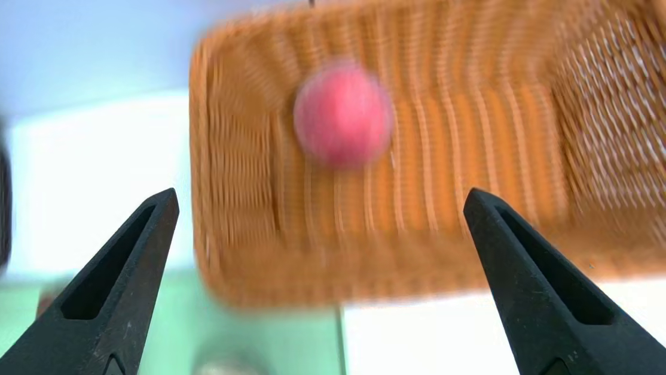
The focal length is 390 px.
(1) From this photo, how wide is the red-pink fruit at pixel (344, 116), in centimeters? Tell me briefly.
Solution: Edge to edge, the red-pink fruit at pixel (344, 116) spans 7 centimeters.
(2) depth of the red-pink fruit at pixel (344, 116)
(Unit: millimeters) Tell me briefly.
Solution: The depth of the red-pink fruit at pixel (344, 116) is 246 millimeters.
